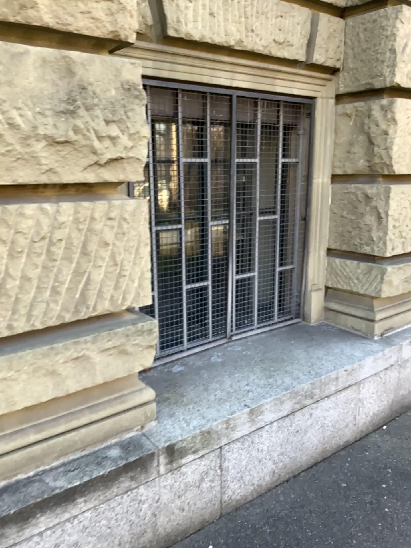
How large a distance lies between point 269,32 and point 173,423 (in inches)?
83.4

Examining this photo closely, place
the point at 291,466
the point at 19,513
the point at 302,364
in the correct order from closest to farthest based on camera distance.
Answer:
the point at 19,513 → the point at 291,466 → the point at 302,364

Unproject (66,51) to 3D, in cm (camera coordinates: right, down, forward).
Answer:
(-48, -75, 159)

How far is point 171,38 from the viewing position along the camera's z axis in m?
2.17

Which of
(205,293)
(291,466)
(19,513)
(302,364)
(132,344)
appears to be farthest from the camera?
(205,293)

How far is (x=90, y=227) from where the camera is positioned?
170 cm

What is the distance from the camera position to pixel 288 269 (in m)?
3.20

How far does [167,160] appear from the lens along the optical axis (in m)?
2.45

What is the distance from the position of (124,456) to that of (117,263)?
29.9 inches

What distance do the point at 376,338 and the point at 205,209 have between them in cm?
143

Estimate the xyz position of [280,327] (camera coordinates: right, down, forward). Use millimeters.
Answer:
(534, 420, 3229)

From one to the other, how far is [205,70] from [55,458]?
6.53 feet

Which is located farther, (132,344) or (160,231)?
(160,231)

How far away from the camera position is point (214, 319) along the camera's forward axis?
116 inches

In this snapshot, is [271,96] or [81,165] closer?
[81,165]

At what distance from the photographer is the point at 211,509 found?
7.02 ft

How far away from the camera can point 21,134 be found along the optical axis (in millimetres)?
1477

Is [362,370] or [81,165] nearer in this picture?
[81,165]

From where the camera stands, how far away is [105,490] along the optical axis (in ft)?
5.79

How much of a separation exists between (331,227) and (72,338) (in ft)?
6.85

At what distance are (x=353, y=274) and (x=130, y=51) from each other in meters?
1.96

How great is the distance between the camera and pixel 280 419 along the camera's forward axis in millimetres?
2340

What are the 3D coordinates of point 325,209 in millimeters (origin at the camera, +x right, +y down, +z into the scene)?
(830, -400, 3150)
